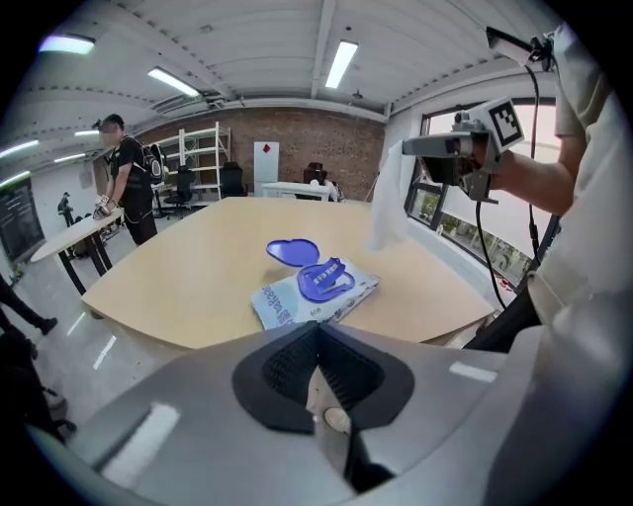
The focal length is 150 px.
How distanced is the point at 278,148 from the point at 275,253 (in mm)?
3459

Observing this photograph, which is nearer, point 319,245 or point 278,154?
point 319,245

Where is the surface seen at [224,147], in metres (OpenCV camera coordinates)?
(-2.254, -2.527, 2.897)

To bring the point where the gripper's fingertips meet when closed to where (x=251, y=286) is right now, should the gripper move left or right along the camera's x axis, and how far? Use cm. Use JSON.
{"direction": "left", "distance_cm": 13.6}

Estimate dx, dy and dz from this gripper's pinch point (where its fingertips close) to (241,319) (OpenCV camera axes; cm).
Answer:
(-12.6, 5.9, 10.2)

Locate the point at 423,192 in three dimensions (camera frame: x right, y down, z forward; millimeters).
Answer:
(2342, -1255, 2689)

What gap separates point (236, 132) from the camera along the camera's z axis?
9.891 feet

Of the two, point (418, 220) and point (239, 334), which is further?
point (418, 220)

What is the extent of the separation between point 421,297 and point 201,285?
1.580ft

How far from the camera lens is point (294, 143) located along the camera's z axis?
332.1cm

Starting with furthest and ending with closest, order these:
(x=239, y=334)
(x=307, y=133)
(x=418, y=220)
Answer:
(x=307, y=133), (x=418, y=220), (x=239, y=334)

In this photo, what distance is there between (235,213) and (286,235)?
1.151 feet

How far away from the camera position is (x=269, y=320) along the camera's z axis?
18.8 centimetres

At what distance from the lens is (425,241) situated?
85.97 inches

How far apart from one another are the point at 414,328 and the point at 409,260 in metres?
0.275

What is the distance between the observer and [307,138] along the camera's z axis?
327.4cm

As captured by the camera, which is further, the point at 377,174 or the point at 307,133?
the point at 377,174

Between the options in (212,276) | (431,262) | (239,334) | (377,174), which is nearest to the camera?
(239,334)

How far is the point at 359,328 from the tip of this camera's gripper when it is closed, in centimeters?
14.9

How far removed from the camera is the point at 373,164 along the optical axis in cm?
365.0

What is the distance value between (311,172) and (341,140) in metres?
1.631

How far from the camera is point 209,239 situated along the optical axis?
0.421m

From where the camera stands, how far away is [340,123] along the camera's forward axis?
10.133 feet

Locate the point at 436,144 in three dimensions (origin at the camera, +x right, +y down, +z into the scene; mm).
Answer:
(161, -140, 140)

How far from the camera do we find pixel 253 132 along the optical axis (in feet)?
10.090

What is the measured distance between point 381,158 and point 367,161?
0.423m

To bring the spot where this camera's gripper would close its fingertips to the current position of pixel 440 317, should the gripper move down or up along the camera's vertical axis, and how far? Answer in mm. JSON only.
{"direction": "down", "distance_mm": 88}
